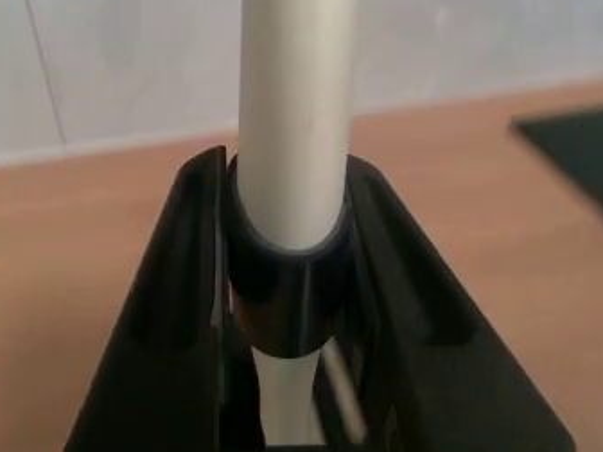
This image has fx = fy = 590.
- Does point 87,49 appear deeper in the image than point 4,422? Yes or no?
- yes
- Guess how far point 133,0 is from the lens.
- about 22.3 inches
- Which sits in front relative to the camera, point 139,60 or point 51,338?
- point 51,338
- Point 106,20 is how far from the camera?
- about 22.4 inches
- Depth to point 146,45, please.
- about 23.7 inches
